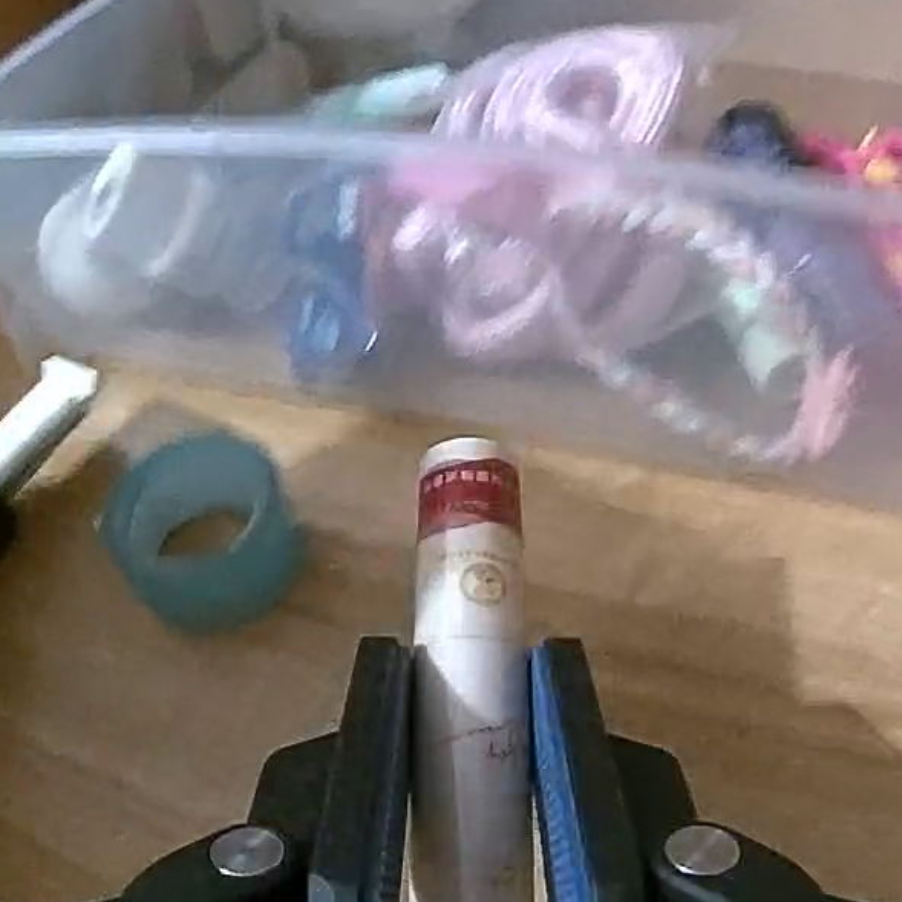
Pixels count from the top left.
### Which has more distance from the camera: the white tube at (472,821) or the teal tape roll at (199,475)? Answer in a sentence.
Comparing the white tube at (472,821) and the teal tape roll at (199,475), the more distant object is the teal tape roll.

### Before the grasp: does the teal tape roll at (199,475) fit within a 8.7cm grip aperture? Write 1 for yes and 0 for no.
1

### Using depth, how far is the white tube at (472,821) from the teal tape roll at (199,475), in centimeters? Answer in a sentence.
The straight-line distance between the white tube at (472,821) and the teal tape roll at (199,475) is 11.0cm.

